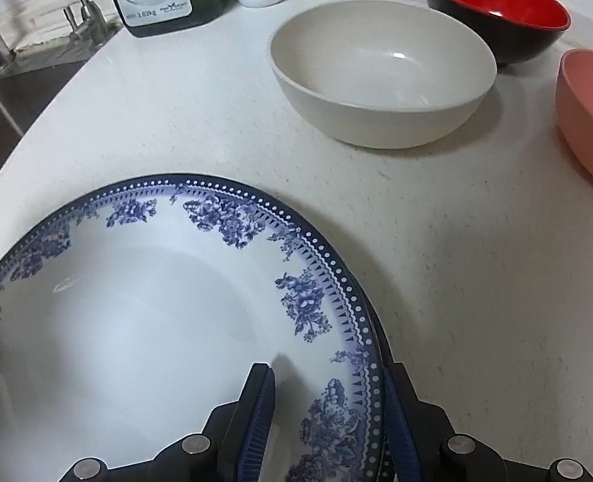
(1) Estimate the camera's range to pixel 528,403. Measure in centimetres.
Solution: 13.0 centimetres
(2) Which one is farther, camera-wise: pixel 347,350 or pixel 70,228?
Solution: pixel 70,228
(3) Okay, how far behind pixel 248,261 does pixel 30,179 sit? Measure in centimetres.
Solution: 9.1 centimetres
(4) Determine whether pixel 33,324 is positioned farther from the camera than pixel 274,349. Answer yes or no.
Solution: yes
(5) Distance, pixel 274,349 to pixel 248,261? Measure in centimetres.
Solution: 3.7 centimetres
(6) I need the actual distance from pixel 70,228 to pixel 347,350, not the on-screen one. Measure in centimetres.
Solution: 14.7 centimetres
